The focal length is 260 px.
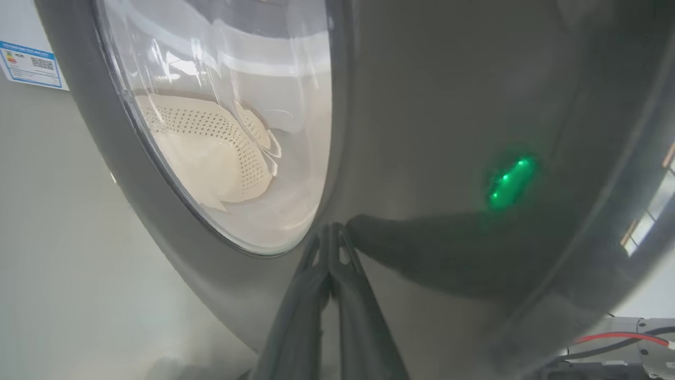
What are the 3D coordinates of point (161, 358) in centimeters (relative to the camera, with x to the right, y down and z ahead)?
(-32.9, 32.5, 46.1)

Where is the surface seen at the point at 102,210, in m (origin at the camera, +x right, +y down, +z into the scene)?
(-0.445, 0.051, 0.470)

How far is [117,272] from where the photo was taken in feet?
1.506

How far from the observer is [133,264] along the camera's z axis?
1.561ft

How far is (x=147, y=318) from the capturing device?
0.464 metres

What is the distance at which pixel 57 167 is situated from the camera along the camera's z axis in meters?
0.442

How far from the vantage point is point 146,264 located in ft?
1.604

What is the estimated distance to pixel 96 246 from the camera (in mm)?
450

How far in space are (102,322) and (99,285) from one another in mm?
63

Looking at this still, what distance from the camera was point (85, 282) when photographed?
426 millimetres

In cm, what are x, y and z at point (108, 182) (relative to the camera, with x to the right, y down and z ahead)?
(-45.1, -0.2, 48.9)

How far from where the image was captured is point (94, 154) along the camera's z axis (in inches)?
19.14

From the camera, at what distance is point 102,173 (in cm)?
48.6
